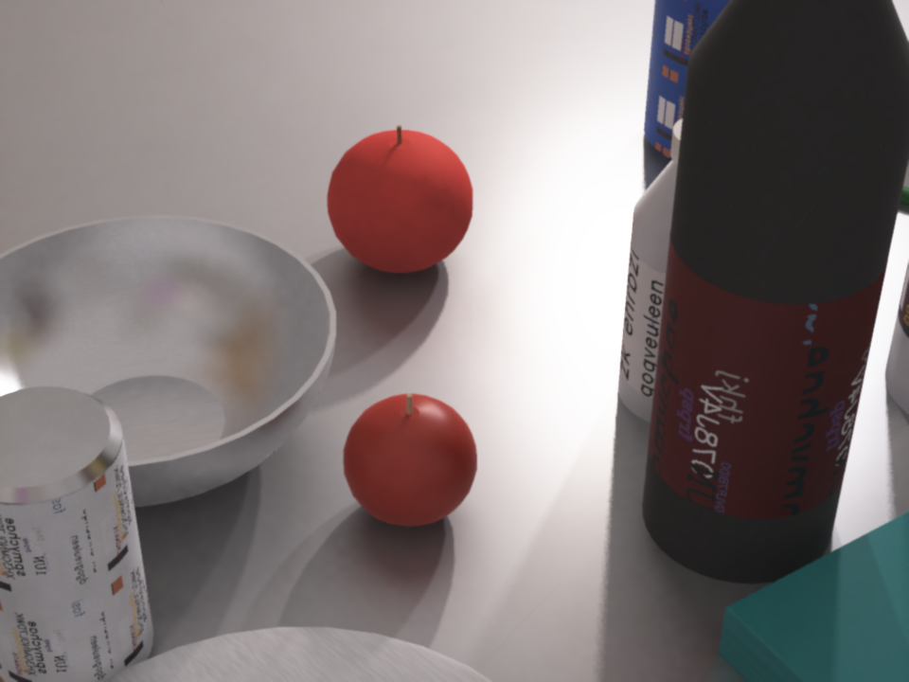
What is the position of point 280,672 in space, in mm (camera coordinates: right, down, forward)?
(-71, 136, 687)

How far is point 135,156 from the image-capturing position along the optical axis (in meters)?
1.02

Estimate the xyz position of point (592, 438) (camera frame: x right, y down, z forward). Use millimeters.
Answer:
(67, 48, 820)

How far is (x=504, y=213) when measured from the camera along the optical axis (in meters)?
0.97

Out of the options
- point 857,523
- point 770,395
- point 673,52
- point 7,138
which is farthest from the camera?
point 7,138

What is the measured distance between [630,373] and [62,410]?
0.976 feet

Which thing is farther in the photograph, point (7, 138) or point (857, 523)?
point (7, 138)

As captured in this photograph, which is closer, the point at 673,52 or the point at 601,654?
the point at 601,654

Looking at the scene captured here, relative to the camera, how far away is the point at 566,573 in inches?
29.46

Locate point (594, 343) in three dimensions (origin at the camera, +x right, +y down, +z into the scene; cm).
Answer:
(7.3, 0.1, 87.9)

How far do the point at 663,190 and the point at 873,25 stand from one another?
0.18 meters

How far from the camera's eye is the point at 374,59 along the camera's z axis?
1119 mm

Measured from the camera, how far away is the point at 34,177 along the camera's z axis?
3.286ft

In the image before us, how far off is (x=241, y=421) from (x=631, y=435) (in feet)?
0.63

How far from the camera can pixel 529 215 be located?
0.97 m

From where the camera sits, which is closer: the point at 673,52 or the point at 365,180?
the point at 365,180

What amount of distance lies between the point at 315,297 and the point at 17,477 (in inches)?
9.17

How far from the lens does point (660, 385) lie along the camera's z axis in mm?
720

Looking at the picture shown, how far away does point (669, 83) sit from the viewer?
0.99 meters

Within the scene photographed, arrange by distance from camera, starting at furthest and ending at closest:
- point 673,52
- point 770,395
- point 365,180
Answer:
point 673,52
point 365,180
point 770,395

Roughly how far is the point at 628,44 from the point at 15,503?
0.65 meters

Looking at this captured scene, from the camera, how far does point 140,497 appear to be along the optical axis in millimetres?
729

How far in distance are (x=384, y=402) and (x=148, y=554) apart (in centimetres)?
12.7
